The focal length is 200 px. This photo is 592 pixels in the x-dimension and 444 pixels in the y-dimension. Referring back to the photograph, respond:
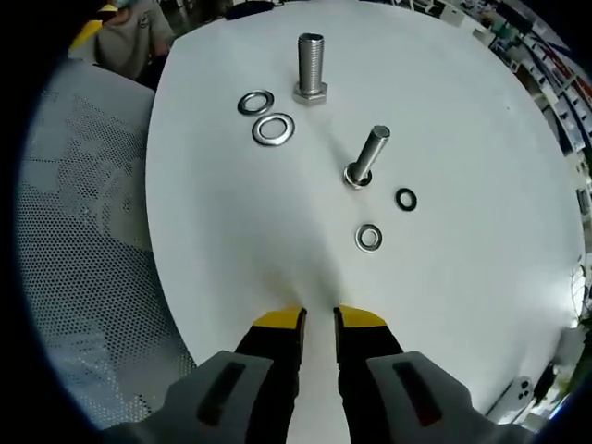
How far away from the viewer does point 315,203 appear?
0.444ft

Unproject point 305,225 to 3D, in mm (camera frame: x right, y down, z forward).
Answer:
(-4, 3, 132)

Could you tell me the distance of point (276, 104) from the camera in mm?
154

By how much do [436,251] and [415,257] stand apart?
2.0 centimetres

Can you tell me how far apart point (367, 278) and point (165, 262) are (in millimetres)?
158

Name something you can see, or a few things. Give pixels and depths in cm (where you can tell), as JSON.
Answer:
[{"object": "grey mesh chair", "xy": [83, 240]}, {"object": "small silver washer", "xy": [369, 237], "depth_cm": 13.1}, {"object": "small black washer", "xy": [405, 198], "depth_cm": 13.7}, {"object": "seated person", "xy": [129, 32]}, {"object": "round white table", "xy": [481, 305]}]

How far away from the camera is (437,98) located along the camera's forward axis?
0.165 m

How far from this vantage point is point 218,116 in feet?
0.499

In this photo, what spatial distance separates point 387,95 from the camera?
0.160 metres

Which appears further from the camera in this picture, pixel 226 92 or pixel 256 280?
pixel 226 92

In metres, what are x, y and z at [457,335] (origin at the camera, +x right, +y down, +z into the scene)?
(0.128, 0.100, 0.114)

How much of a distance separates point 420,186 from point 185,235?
0.191 meters

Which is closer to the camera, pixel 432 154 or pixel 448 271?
pixel 448 271

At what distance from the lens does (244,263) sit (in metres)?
0.126

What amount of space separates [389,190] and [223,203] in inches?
4.93

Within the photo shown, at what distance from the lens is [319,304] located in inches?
4.79

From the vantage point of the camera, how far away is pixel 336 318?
10.1 centimetres
